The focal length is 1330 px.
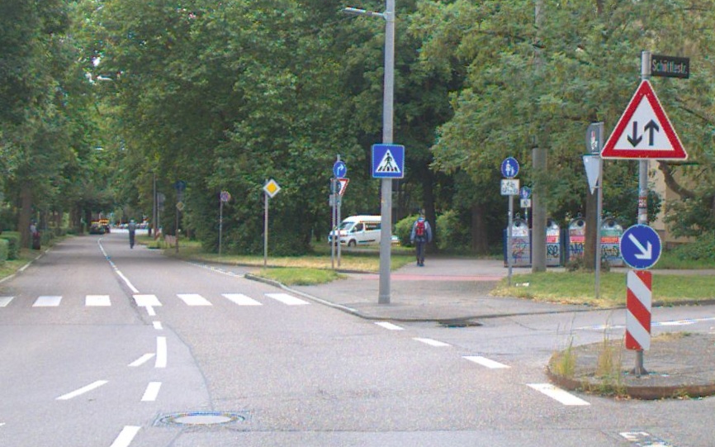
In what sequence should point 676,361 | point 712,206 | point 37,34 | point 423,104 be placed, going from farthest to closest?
point 423,104 → point 712,206 → point 37,34 → point 676,361

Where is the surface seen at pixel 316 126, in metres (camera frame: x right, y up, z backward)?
(-2.08, 4.73, -68.03)

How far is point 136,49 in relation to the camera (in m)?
61.5

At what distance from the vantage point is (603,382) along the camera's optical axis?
41.0 feet

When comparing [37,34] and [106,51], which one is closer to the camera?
[37,34]

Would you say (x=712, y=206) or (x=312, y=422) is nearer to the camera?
(x=312, y=422)

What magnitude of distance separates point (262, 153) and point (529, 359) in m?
45.5

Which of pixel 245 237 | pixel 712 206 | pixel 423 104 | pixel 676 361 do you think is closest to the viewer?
pixel 676 361

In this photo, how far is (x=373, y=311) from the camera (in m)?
23.7

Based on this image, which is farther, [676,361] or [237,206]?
[237,206]

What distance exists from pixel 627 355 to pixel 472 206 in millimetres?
48114

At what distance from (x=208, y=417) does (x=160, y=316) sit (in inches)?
509

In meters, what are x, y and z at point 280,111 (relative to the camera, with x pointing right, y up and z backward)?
(-3.49, 4.86, -60.81)

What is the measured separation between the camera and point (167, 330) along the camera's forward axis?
68.2 feet

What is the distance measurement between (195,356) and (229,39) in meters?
45.0

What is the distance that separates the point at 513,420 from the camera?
35.5ft

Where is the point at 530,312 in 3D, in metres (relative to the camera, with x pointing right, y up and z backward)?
(3.12, -1.53, -23.91)

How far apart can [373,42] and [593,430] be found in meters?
48.5

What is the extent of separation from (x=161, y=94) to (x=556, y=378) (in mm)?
49625

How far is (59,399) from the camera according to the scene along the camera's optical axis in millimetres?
12216

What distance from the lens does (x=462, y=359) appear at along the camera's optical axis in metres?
15.6

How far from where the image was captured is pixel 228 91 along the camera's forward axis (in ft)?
205

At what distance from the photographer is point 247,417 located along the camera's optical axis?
437 inches
